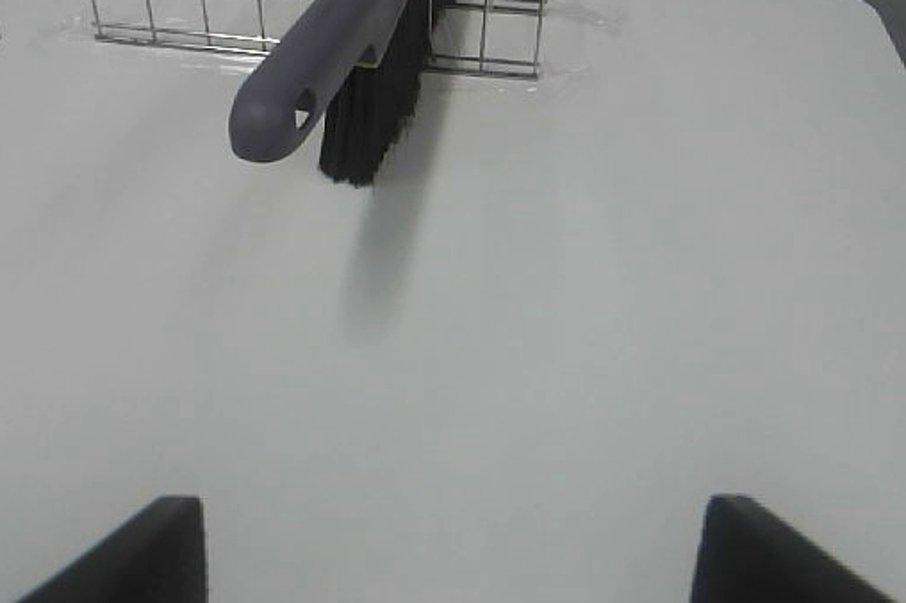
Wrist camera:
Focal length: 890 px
Q: Say whether the brush seen at (x=346, y=65) is left of the gripper.
A: yes
Q: Hey, is the handle within 10 cm of your fingertips right now?
A: no
Q: How far is the brush seen at (x=346, y=65) from me, looking through this camera? Answer in centimeters.
A: 36.7
